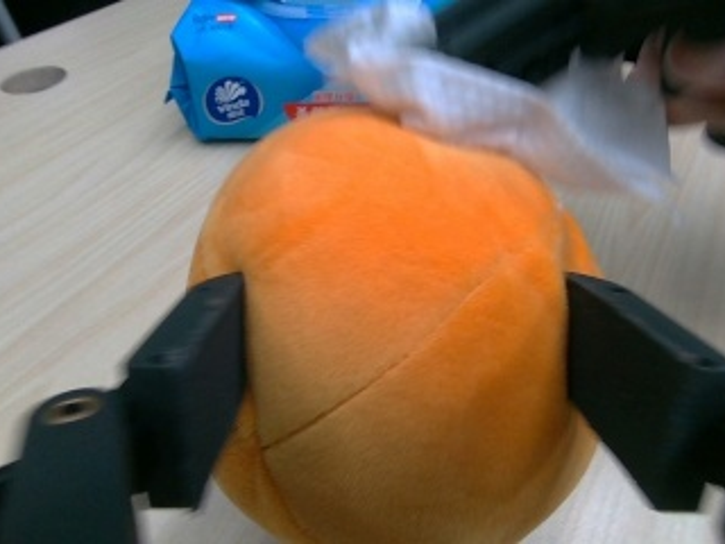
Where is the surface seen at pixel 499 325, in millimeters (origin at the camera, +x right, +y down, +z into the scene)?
(23, 9, 82)

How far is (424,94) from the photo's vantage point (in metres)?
0.11

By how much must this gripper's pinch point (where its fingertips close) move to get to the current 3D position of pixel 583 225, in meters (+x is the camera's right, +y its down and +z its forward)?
(0.109, -0.032, 0.149)

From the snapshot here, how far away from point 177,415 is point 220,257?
3.6 centimetres

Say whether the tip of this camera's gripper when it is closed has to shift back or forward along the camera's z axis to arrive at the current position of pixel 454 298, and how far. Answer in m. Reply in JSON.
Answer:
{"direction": "back", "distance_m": 0.033}

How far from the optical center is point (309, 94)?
0.29 m

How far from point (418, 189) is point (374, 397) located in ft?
0.12

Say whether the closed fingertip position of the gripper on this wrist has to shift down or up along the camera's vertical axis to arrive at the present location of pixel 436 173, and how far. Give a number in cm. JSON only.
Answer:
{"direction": "up", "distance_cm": 2.8}

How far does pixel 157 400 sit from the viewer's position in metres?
0.06

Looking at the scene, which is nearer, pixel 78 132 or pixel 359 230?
pixel 359 230

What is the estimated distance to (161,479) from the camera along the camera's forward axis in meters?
0.07

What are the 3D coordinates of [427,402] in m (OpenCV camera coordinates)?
(0.010, 0.021, 0.078)

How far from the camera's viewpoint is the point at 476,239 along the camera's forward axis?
0.280 ft

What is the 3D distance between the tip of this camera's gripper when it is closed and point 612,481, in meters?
0.12

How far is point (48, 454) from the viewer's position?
0.05 m

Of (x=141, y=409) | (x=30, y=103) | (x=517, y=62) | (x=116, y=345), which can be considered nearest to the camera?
(x=141, y=409)

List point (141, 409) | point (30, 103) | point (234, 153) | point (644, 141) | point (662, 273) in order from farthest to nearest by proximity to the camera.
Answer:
point (30, 103) > point (234, 153) > point (662, 273) > point (644, 141) > point (141, 409)

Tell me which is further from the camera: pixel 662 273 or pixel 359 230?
pixel 662 273

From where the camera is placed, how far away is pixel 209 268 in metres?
0.09

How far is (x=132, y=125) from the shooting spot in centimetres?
34.2

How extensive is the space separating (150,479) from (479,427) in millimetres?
50

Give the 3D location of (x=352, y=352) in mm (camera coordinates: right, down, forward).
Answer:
(-2, 13, 78)

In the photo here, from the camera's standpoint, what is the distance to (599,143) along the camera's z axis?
5.20 inches

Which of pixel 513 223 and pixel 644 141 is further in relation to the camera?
pixel 644 141

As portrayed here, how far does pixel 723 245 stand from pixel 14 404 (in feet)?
1.10

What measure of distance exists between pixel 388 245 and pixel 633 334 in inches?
1.58
